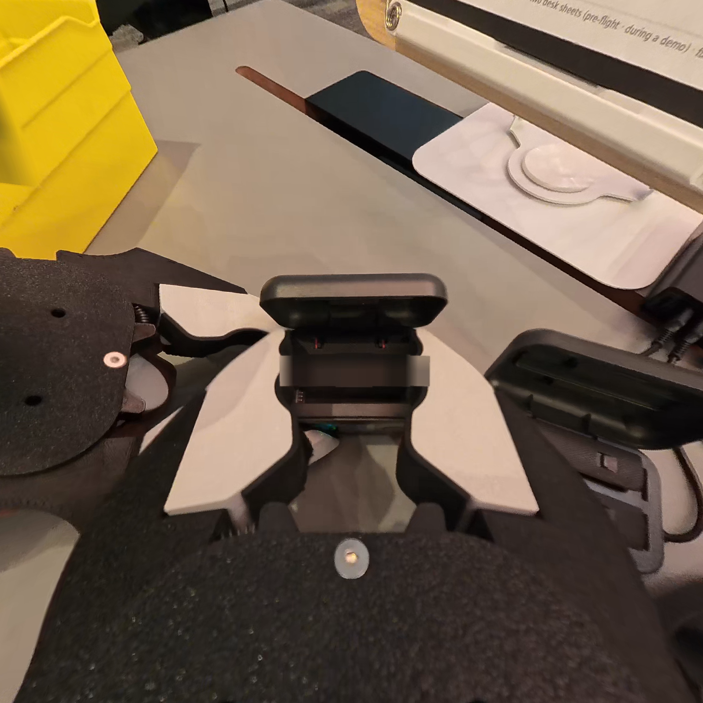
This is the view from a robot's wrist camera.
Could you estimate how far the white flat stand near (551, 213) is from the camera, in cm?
approx. 24.8 centimetres

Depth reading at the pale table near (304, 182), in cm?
approx. 27.8 centimetres

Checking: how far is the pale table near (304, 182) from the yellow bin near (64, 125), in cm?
approx. 17.4 centimetres

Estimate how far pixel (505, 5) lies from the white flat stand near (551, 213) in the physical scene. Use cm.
approx. 14.6 centimetres

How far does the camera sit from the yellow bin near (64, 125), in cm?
approx. 21.0 centimetres

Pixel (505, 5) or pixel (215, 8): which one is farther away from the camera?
pixel (215, 8)

